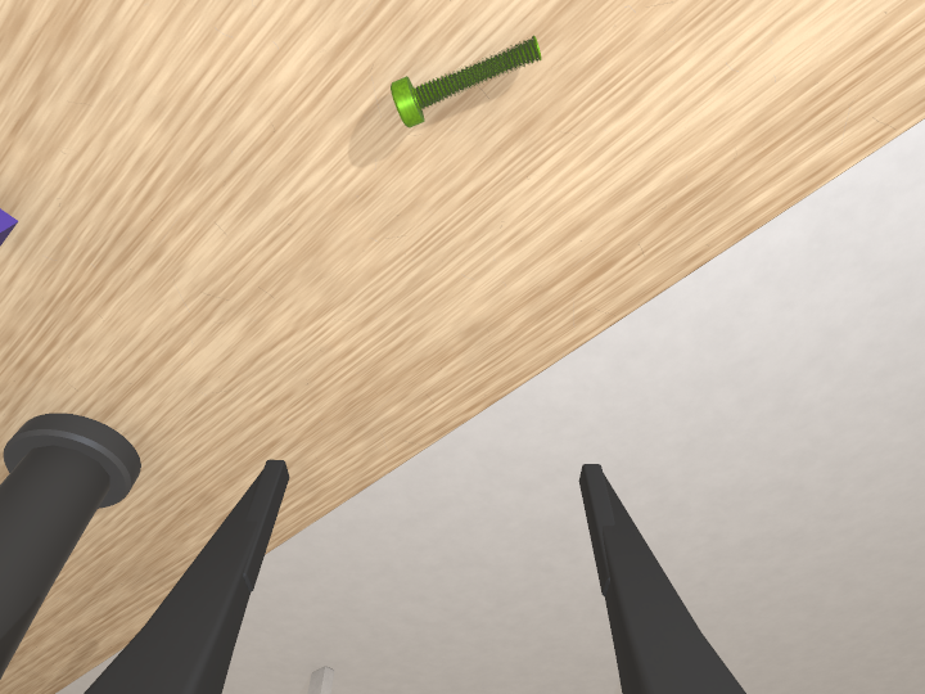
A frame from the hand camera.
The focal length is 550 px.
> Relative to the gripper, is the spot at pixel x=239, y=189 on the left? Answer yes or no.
Yes
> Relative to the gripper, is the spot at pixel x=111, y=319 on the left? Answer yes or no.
Yes
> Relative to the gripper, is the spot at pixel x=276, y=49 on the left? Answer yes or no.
Yes
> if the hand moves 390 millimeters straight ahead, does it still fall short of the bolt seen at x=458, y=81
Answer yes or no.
No
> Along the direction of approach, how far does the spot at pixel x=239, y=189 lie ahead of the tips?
Roughly 21.1 centimeters
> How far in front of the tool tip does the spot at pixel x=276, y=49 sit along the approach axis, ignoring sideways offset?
Roughly 21.4 centimeters
